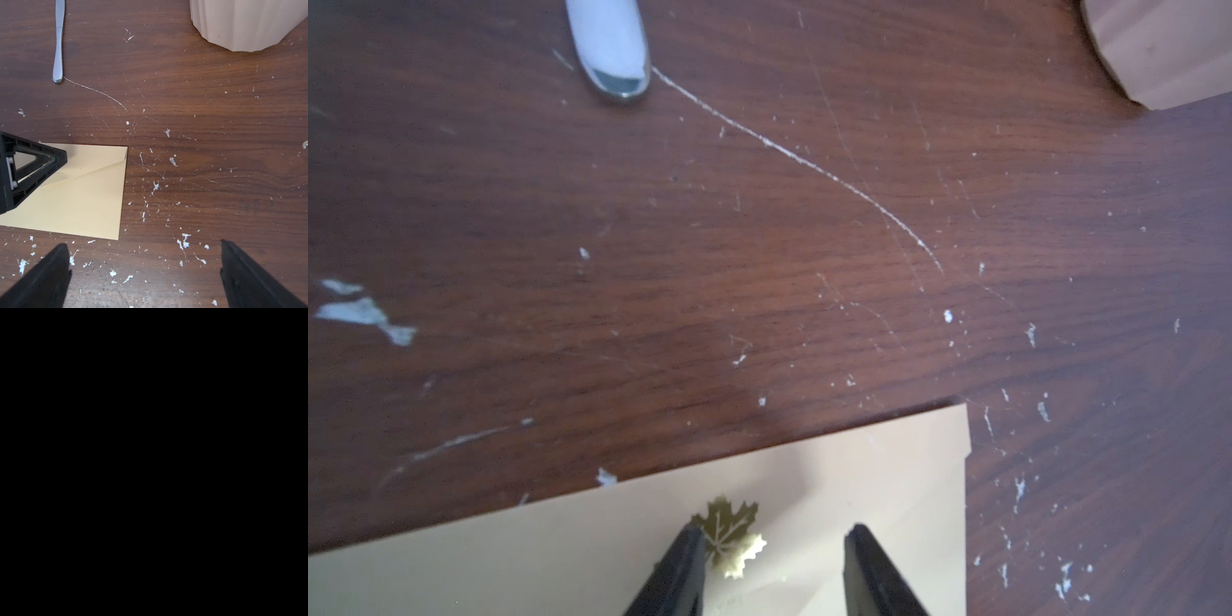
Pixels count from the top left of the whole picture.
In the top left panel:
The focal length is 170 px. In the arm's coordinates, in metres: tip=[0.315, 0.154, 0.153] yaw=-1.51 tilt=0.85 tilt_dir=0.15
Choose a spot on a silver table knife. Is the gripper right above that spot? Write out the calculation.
Silver table knife: pixel (59, 53)
Where the gripper would land: (146, 239)
Error right in the image ≈ -0.159 m
Error up in the image ≈ 0.298 m
Image right, in the arm's axes = (cos(yaw), sin(yaw)) = (cos(-1.51), sin(-1.51)) = (0.061, -0.998)
Image up, in the arm's axes = (-sin(yaw), cos(yaw)) = (0.998, 0.061)
Move = error right × image right + error up × image up = -0.159 × (0.061, -0.998) + 0.298 × (0.998, 0.061) = (0.288, 0.177) m
Target = tip + move = (0.315, 0.154) + (0.288, 0.177) = (0.603, 0.331) m
Distance to move = √(0.288² + 0.177²) = 0.338 m
Lined up (within 0.02 m)? 0.338 ≥ 0.02, so no
